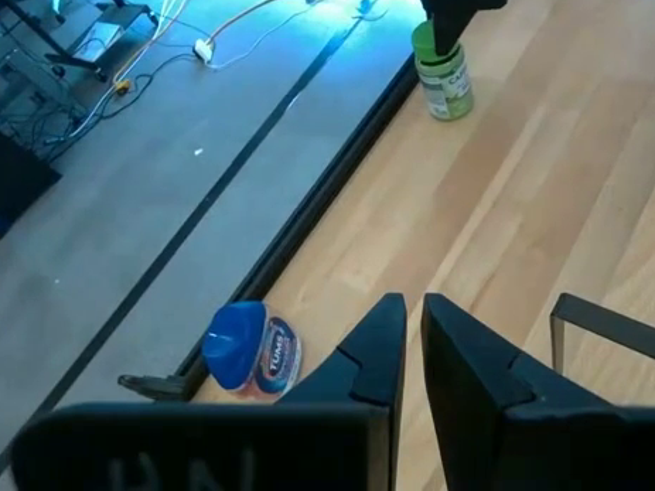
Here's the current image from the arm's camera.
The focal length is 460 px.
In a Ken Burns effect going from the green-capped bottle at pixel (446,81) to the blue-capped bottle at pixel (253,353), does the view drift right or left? Left
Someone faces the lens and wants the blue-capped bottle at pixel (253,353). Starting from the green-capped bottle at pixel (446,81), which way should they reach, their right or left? Right
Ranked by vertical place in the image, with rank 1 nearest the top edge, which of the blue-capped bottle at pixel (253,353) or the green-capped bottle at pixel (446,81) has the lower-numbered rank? The green-capped bottle
